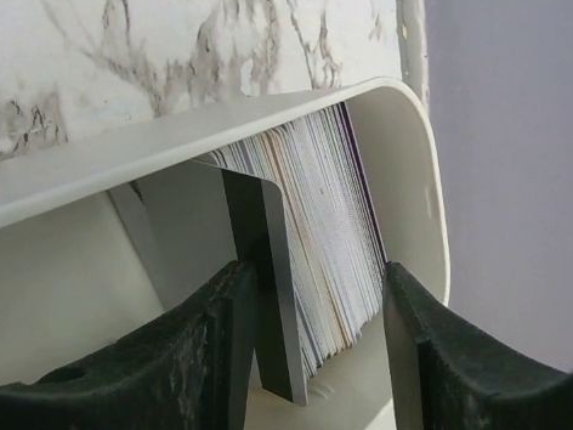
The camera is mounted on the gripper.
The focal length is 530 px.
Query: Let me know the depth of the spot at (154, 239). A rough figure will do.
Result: 18 cm.
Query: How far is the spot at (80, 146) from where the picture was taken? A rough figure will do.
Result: 16 cm.
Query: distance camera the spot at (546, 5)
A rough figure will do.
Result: 29 cm.
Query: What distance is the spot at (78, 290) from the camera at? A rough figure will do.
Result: 17 cm.
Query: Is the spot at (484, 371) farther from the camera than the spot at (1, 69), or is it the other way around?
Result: The spot at (1, 69).
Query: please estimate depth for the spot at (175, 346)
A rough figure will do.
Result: 9 cm.
